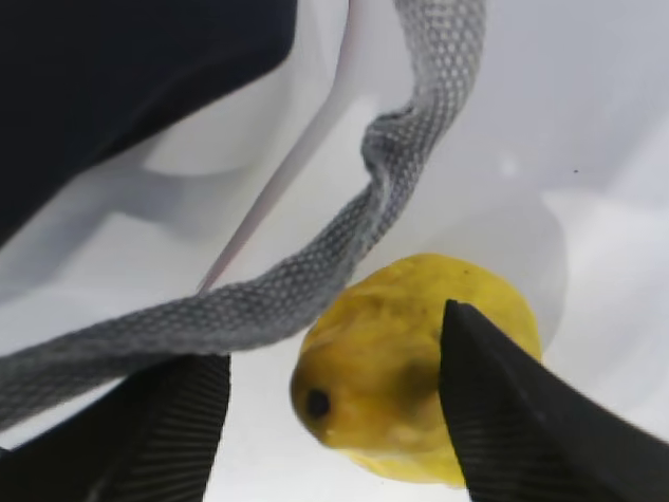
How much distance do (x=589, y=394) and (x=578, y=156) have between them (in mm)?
82

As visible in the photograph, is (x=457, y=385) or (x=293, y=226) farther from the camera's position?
(x=293, y=226)

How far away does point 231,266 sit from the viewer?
0.21 meters

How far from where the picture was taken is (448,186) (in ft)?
0.63

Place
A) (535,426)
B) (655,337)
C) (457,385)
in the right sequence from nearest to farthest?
(535,426)
(457,385)
(655,337)

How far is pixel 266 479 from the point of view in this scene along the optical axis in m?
0.20

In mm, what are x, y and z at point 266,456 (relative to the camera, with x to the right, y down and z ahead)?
(-26, 79, 204)

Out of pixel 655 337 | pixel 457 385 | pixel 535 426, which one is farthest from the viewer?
pixel 655 337

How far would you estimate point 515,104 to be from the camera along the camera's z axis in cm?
18.7

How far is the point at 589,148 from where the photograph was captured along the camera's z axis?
181 mm

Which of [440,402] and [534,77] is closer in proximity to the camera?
[440,402]

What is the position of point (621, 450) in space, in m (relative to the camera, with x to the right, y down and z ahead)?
(0.036, 0.025, 0.067)

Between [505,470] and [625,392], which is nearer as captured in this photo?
[505,470]

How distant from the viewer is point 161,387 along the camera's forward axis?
0.277 feet

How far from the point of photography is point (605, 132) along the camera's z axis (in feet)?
0.59

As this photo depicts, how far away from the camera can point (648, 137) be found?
176 millimetres

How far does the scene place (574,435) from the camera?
0.07m

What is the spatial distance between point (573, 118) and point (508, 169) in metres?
0.03

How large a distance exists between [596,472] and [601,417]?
1.7 centimetres

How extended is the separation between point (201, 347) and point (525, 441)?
0.06m

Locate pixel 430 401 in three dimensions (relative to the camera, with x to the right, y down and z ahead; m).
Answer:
(0.022, 0.034, 0.121)

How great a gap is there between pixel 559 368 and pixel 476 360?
102 mm

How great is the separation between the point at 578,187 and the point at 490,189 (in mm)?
29
